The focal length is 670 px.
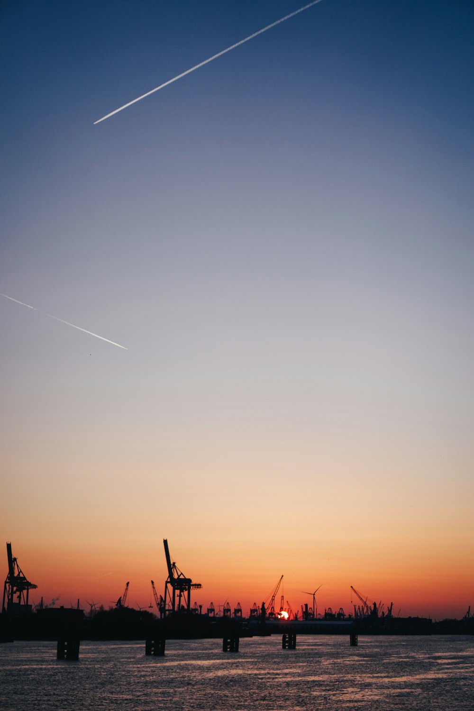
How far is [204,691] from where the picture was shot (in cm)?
7575

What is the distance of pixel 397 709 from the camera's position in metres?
63.3

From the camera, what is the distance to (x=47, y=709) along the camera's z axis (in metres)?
59.0

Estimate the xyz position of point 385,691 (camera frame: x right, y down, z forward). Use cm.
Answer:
(1713, 3884, 7769)

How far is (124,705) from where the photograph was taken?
62750 millimetres

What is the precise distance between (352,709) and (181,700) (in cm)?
1712

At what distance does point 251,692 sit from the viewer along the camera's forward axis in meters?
74.9

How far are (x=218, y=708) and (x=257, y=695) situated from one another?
464 inches

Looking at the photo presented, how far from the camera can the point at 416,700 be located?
2768 inches

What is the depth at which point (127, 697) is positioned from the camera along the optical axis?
68812mm

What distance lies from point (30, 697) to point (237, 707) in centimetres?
2079

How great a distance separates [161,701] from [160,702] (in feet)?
3.97

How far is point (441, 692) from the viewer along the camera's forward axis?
77125mm

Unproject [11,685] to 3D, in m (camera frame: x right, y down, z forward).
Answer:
(-25.72, 37.55, 76.50)

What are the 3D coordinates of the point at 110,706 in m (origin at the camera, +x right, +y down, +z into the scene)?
(-11.55, 32.09, 61.41)

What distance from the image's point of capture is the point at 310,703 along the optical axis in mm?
66562
